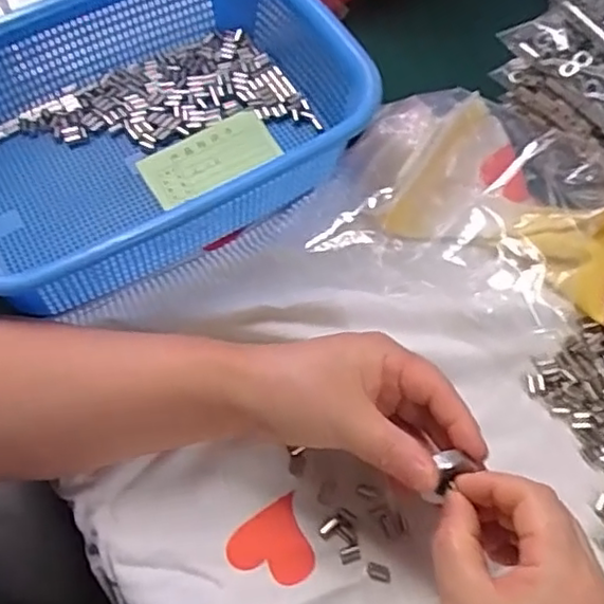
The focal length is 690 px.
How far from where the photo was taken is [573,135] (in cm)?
43.5

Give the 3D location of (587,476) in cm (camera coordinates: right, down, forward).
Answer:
(15.8, 9.7, 39.1)

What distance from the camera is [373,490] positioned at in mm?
381

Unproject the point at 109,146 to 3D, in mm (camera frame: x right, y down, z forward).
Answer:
(-136, -110, 480)

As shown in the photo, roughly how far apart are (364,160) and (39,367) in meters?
0.248

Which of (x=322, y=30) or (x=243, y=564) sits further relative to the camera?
(x=322, y=30)

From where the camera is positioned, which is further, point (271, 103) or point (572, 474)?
point (271, 103)

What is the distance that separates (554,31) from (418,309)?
0.183 meters

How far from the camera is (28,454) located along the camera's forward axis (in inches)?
13.73

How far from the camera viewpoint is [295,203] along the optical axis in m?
0.465

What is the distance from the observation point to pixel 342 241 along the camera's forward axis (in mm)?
431

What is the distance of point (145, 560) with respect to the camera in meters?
0.359

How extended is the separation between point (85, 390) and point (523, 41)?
0.332m

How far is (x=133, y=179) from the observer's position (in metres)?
0.474

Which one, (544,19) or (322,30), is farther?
(322,30)

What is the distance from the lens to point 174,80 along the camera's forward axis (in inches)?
20.14

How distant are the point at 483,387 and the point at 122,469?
0.215 m

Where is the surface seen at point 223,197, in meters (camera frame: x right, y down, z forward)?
(-0.045, -0.060, 0.390)

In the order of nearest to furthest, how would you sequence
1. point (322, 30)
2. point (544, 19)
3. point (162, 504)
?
point (162, 504), point (544, 19), point (322, 30)

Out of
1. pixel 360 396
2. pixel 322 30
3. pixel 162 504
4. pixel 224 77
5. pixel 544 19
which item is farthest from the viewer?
pixel 224 77

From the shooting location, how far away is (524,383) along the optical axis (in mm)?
416

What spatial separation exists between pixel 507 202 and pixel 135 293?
245mm

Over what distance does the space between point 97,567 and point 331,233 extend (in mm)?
237
